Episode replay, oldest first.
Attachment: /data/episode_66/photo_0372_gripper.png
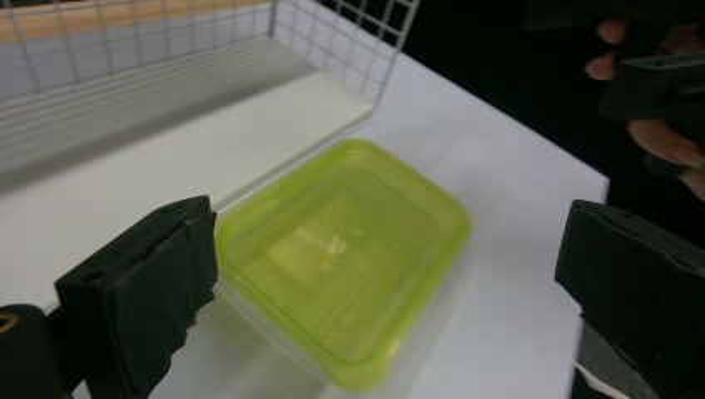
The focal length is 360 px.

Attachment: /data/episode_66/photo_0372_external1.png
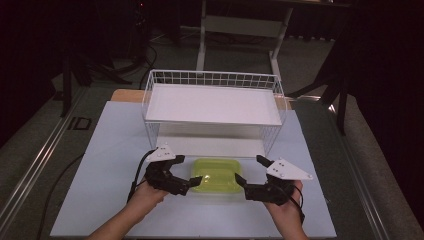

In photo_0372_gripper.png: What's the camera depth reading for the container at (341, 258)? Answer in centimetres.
about 25.1 cm
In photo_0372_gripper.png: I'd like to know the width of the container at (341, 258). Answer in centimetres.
about 11.1 cm
